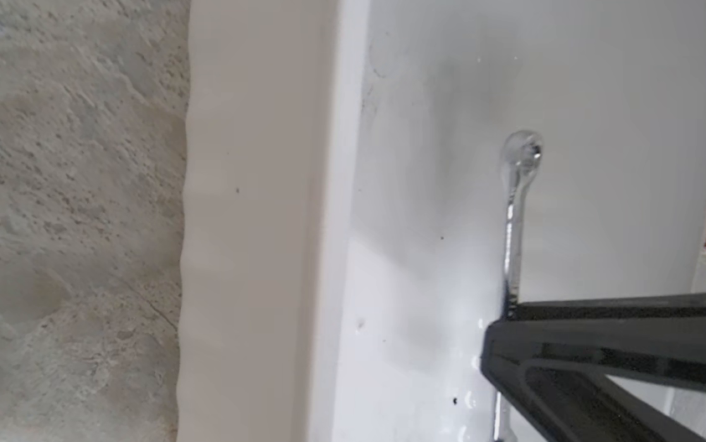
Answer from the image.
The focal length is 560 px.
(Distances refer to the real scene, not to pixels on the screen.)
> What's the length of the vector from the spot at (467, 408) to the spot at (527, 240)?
60 mm
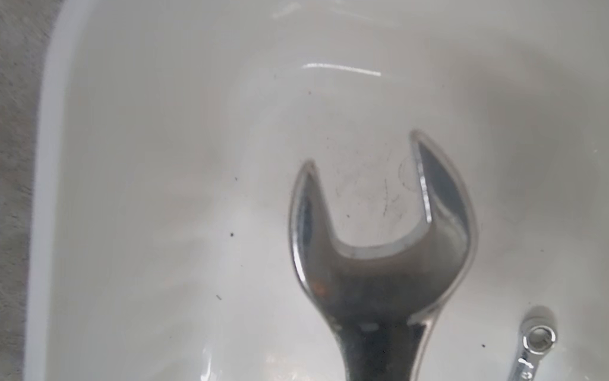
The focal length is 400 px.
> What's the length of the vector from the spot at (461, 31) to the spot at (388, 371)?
109 mm
